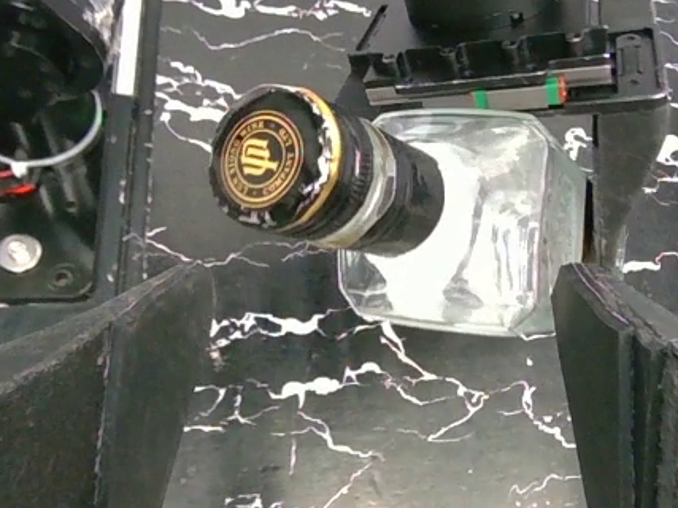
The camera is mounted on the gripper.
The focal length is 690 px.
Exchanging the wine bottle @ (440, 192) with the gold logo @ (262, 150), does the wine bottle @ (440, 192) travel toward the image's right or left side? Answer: left
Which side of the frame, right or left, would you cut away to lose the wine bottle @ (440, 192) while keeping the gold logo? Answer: right
